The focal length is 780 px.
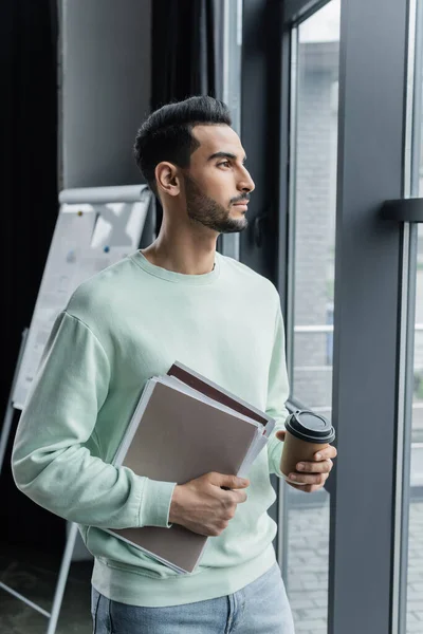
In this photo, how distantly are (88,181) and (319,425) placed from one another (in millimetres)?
2617

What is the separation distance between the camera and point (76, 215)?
10.6 ft

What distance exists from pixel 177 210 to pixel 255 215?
3.76 ft

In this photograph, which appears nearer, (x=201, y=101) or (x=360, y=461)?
(x=201, y=101)

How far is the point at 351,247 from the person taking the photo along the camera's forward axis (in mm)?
1642

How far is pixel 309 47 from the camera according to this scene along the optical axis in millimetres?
2275

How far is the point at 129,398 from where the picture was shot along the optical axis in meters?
1.27

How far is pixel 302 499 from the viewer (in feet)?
7.89

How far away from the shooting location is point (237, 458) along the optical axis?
124 cm

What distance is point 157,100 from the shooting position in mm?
3379

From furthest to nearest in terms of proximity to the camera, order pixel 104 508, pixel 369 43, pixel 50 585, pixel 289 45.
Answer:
1. pixel 50 585
2. pixel 289 45
3. pixel 369 43
4. pixel 104 508

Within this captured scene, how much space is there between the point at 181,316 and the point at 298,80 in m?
1.34

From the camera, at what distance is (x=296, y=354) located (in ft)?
8.02

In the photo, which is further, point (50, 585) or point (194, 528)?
point (50, 585)

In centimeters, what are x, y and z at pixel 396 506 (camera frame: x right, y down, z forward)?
(40, 42, 171)

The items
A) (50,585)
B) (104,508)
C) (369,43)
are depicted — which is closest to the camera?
(104,508)

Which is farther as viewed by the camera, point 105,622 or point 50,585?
point 50,585

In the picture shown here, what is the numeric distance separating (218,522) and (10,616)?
7.24 feet

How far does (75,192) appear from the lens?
10.7 feet

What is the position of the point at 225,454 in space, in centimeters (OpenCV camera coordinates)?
(2, 22, 124)

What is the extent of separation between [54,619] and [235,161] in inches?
82.3

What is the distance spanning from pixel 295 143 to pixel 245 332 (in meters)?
1.20

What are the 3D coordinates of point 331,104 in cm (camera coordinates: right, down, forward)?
(33, -58, 213)
